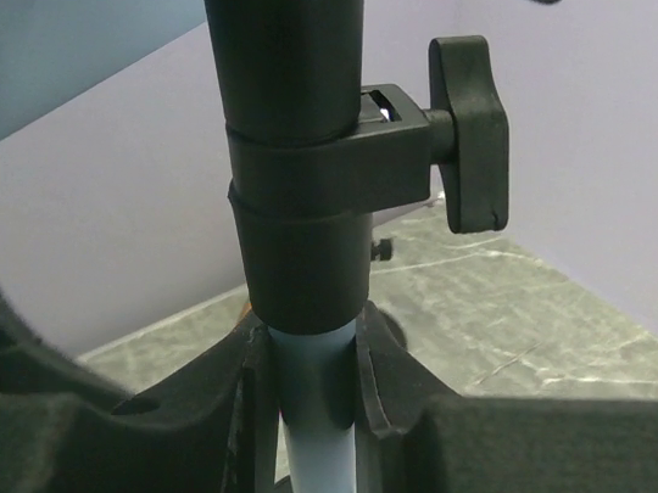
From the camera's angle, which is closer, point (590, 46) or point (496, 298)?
point (590, 46)

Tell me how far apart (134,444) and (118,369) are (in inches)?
23.94

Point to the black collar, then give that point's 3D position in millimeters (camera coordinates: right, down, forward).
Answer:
[295,196], at (-6, -8, 88)

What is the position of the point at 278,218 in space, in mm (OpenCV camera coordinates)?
(-9, -5, 91)

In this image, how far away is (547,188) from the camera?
0.691 meters

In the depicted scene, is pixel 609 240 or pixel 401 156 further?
pixel 609 240

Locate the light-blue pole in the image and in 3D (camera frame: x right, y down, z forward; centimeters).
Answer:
(319, 470), at (-0.2, 5.4, 12.8)

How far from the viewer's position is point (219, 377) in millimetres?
88

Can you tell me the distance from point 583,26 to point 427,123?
23.40 inches

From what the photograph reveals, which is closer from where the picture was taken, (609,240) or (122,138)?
(122,138)

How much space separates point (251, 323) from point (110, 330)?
60.3 centimetres

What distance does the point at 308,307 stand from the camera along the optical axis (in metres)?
0.102

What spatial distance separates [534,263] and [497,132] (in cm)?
67.7

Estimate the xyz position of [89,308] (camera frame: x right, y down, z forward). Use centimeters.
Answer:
(-28.2, 7.3, 62.7)

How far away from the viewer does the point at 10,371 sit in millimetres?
259

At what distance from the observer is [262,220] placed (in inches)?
3.65

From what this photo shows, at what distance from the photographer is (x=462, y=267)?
0.717 metres

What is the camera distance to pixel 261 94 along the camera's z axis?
8.0 centimetres

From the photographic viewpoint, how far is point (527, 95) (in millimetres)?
669
